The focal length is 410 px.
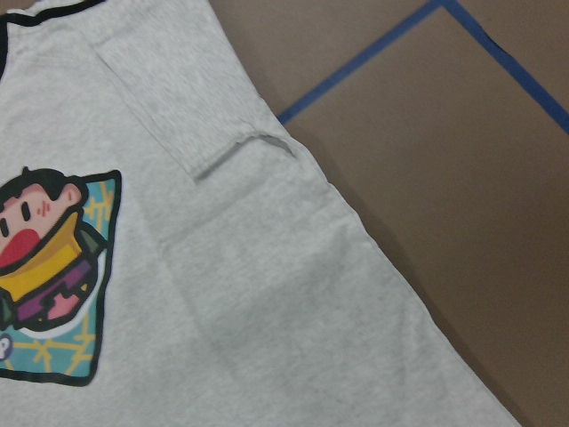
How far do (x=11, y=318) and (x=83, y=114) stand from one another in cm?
20.0

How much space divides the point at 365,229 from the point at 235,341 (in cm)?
13.1

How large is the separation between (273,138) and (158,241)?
0.130 meters

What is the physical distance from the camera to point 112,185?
14.53 inches

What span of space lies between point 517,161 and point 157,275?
0.288m

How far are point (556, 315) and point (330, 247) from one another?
154mm

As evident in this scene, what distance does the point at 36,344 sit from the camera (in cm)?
36.1

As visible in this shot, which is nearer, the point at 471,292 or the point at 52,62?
the point at 471,292

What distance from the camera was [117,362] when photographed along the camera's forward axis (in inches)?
13.31

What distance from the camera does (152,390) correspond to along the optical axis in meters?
0.326

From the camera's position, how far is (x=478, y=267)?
28.2 centimetres

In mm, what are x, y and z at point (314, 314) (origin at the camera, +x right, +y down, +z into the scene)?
(21, 76, 304)

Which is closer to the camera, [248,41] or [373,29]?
[373,29]

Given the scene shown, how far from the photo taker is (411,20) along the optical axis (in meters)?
0.324

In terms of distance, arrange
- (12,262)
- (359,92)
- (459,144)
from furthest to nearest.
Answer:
(12,262), (359,92), (459,144)

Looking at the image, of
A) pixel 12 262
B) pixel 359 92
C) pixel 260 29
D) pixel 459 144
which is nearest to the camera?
pixel 459 144

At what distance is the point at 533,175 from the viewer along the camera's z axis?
0.929 ft

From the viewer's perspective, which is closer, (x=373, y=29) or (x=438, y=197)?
(x=438, y=197)

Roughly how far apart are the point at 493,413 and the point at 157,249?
274 mm

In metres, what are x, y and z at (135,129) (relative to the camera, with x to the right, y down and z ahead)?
(-0.136, -0.075, 0.373)

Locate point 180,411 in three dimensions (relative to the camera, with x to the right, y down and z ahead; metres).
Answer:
(-0.082, 0.154, 0.317)

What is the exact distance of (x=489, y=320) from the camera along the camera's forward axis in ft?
0.904

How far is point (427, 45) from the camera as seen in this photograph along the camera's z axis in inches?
12.51
